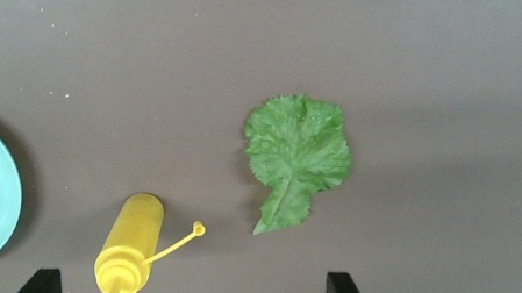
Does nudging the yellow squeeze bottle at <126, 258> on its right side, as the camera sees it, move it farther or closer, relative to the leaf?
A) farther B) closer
A
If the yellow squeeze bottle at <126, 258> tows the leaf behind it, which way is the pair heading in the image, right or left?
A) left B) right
A
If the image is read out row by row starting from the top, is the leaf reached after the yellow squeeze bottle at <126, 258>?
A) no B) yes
A
